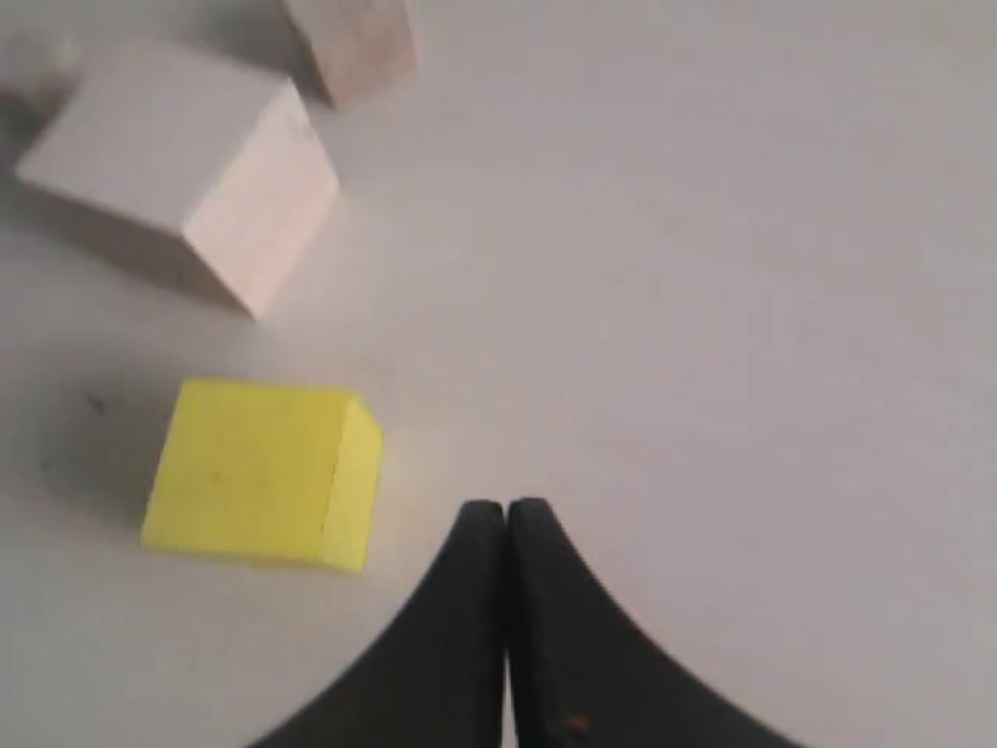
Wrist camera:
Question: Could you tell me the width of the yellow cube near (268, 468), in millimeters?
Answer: Just about 79 millimetres.

